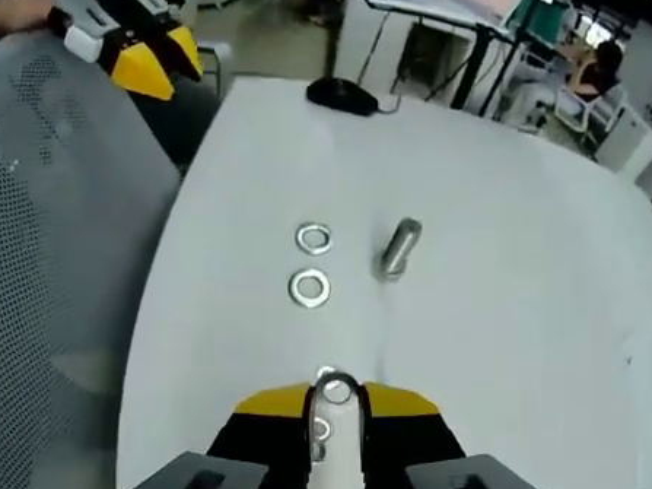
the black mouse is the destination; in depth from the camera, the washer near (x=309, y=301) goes farther
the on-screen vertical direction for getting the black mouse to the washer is down
